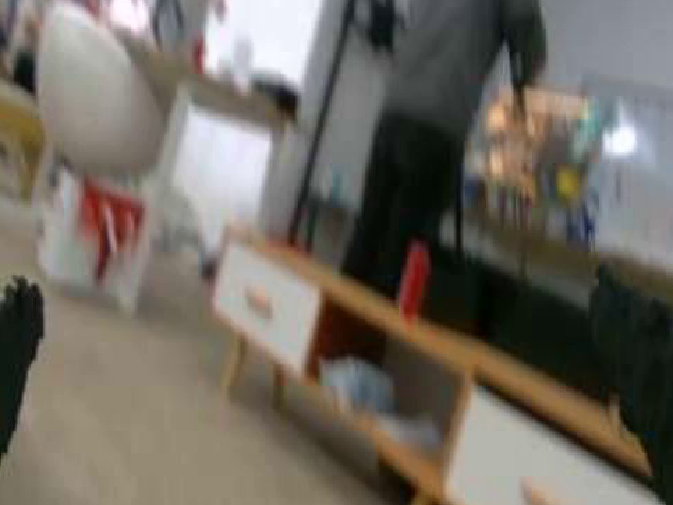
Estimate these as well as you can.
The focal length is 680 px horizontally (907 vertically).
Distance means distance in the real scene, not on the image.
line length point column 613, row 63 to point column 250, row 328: 3.60 metres
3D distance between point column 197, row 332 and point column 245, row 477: 1.14 metres
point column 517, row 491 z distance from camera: 1.32 metres
